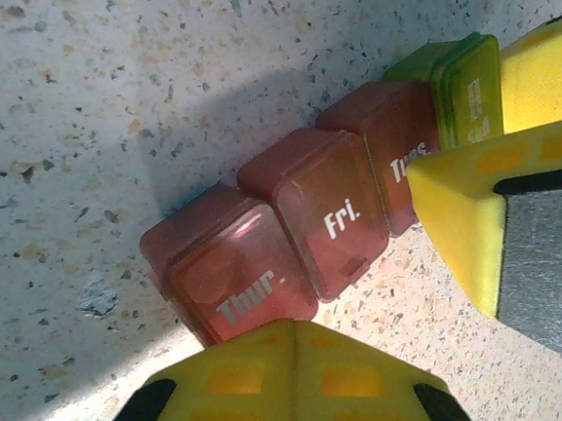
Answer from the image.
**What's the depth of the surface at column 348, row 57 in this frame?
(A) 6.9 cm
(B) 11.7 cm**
(B) 11.7 cm

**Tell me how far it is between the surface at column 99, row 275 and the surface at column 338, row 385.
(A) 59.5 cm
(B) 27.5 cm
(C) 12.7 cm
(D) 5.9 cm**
(D) 5.9 cm

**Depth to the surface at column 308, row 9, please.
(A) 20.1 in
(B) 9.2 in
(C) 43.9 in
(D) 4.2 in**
(D) 4.2 in

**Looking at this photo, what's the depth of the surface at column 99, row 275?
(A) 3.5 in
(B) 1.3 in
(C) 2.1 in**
(A) 3.5 in

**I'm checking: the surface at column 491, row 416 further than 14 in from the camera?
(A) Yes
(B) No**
(B) No

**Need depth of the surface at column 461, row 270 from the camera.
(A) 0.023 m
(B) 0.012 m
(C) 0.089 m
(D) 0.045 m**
(C) 0.089 m

